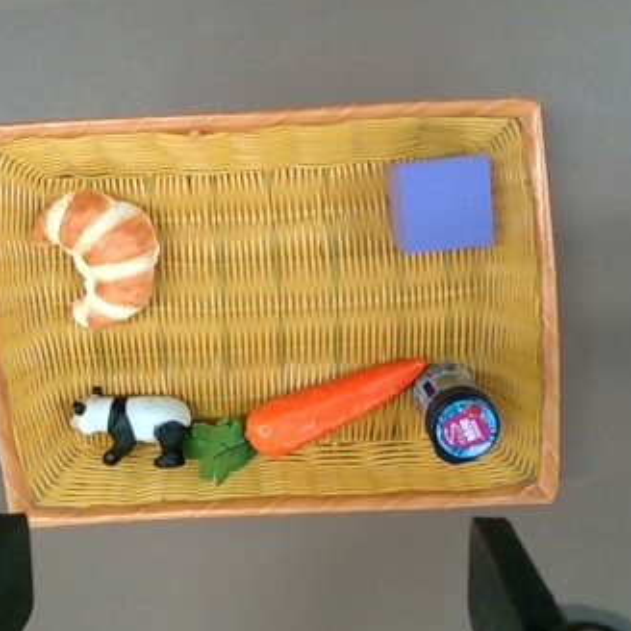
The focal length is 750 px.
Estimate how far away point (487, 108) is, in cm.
49.6
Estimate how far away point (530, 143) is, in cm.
49.9
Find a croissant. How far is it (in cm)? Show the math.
Pixel: (108, 237)
Endpoints: (70, 192), (135, 312)
Apparent span = √((135 − 70)² + (312 − 192)²) = 136 px
True span ≈ 9.7 cm
Distance from the camera = focal length × true span ÷ apparent span = 750 × 9.7 ÷ 136 = 53.5 cm
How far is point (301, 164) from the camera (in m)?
0.554
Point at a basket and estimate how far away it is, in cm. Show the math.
Pixel: (287, 289)
Endpoints: (250, 115), (271, 512)
Apparent span = √((271 − 250)² + (512 − 115)²) = 398 px
True span ≈ 27.7 cm
Distance from the camera = focal length × true span ÷ apparent span = 750 × 27.7 ÷ 398 = 52.2 cm
